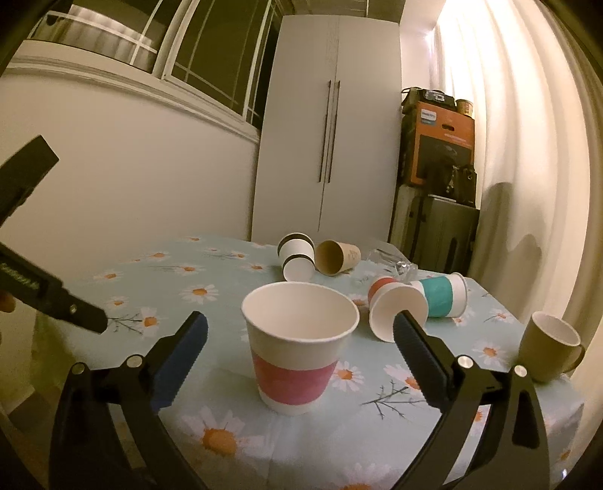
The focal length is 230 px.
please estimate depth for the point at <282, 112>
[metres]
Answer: 1.51 metres
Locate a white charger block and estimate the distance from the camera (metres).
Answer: I can't see the white charger block here.
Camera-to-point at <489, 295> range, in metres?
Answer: 0.40 metres
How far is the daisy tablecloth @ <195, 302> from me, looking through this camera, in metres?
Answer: 0.30 metres
